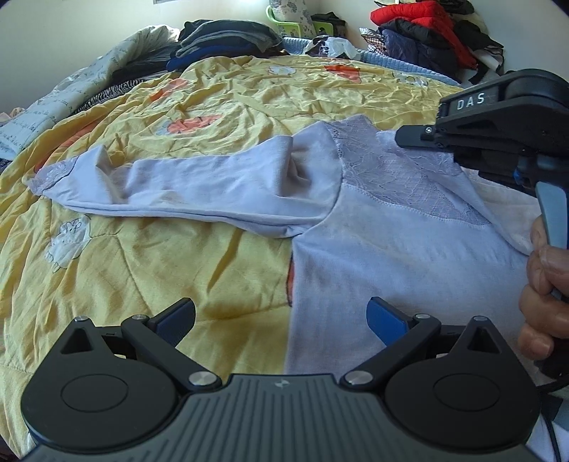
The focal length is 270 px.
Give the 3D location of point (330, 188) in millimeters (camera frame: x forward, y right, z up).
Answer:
(229, 44, 42)

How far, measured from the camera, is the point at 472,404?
4.0cm

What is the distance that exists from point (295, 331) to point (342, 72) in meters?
0.59

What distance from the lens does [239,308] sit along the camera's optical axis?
0.533 feet

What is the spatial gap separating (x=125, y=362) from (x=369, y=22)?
2.73m

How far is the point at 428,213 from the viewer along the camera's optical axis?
0.691 ft

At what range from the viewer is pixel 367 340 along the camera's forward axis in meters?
0.14

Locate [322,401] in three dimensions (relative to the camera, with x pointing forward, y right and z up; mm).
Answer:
(51, 9, -37)

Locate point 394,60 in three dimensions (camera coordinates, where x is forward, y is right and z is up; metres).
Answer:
(0.665, 0.365, 0.567)

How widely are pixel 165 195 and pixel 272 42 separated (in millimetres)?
680

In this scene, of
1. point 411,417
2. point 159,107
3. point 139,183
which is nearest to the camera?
point 411,417

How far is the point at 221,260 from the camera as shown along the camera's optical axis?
0.612 feet

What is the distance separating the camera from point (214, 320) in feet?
0.51

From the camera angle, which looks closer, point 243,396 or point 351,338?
point 243,396

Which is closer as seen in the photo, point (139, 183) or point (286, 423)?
point (286, 423)

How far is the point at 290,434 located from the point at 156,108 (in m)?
0.47

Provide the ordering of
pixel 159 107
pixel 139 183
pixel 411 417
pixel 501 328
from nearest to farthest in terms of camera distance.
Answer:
1. pixel 411 417
2. pixel 501 328
3. pixel 139 183
4. pixel 159 107

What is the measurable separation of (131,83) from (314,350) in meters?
0.89

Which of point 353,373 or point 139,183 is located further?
point 139,183

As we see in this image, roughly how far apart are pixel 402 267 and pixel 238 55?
0.68 m

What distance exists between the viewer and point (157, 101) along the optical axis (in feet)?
1.31

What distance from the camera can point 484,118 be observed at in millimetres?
86

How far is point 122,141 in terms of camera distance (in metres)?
0.31
